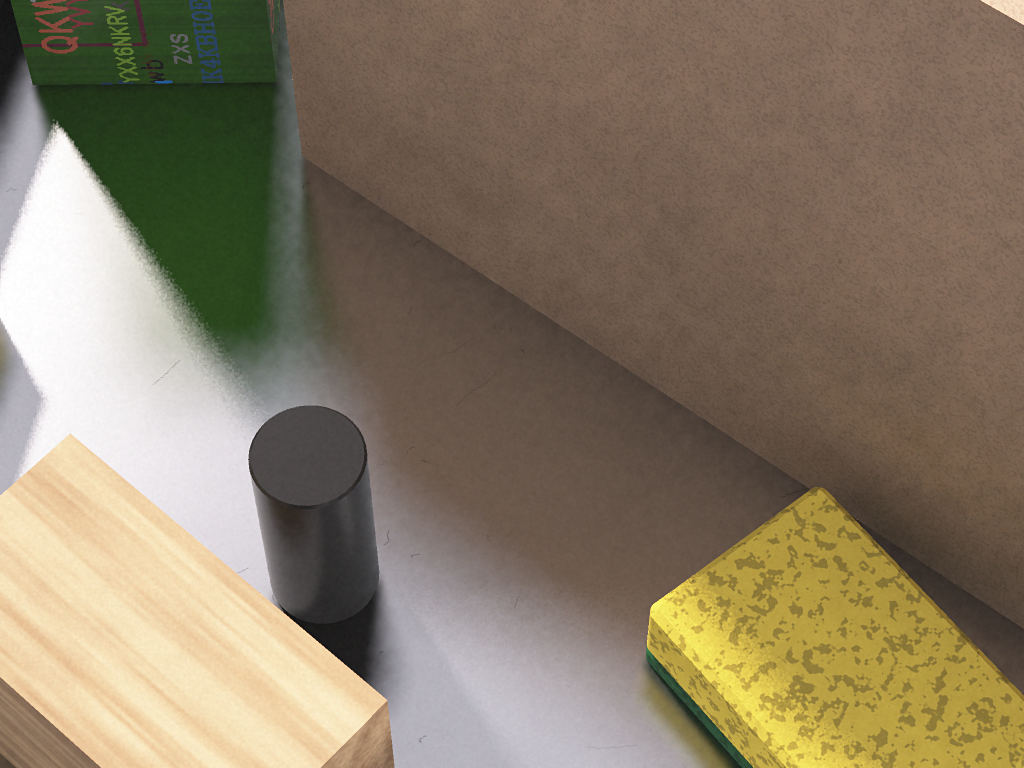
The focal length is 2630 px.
(1) Need depth of the cylinder at (315, 513) from the camera. Use inches. Just the number.
Solution: 24.9
(2) Please report the distance between the lens and the spot at (913, 713). Use inches. Just the number.
Solution: 25.3
(3) How far is the spot at (846, 520) from me, looking through this camera? Use inches. Just the number.
Solution: 26.4
